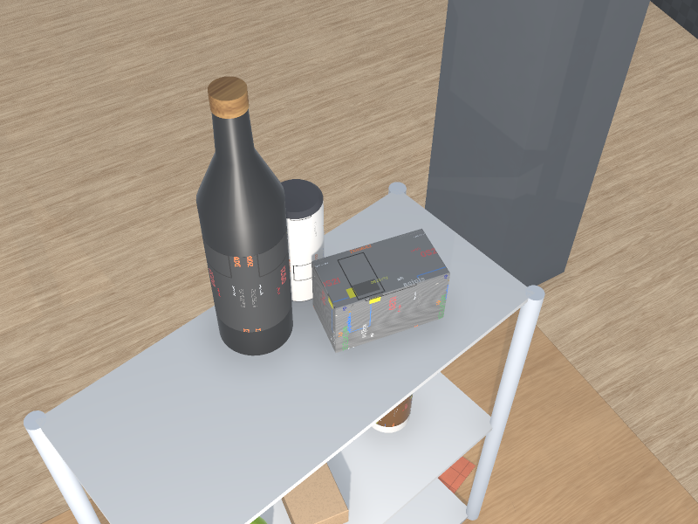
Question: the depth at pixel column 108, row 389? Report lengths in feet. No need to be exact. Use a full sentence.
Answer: Along the camera's viewing axis, pixel column 108, row 389 is 3 feet out.

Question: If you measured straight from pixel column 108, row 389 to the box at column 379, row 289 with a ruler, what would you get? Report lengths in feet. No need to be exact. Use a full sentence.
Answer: distance from pixel column 108, row 389 to the box at column 379, row 289 is roughly 1 foot

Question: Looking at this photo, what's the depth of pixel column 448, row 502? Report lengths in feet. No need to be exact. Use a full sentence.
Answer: Looking through the camera, pixel column 448, row 502 is about 4 feet away.

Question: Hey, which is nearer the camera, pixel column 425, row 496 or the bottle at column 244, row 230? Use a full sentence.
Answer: Of the two, pixel column 425, row 496 and the bottle at column 244, row 230, the one nearest the camera is the bottle at column 244, row 230.

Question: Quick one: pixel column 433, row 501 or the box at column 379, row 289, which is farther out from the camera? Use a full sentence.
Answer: In this photo, of the box at column 379, row 289 and pixel column 433, row 501, the more distant one is pixel column 433, row 501.

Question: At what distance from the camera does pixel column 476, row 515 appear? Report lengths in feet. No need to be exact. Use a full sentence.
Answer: Pixel column 476, row 515 sits 4 feet from the camera.

